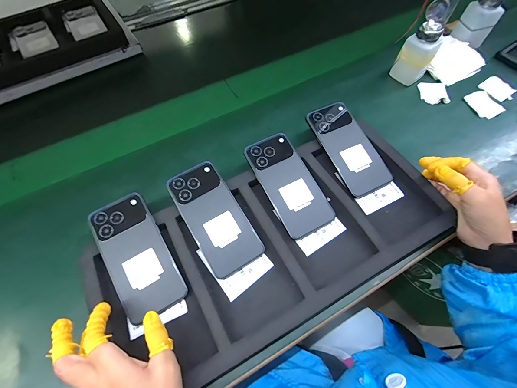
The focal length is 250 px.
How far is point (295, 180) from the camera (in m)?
0.380
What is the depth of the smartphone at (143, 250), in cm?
33.5
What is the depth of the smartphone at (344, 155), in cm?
41.4
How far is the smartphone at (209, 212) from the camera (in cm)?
35.9
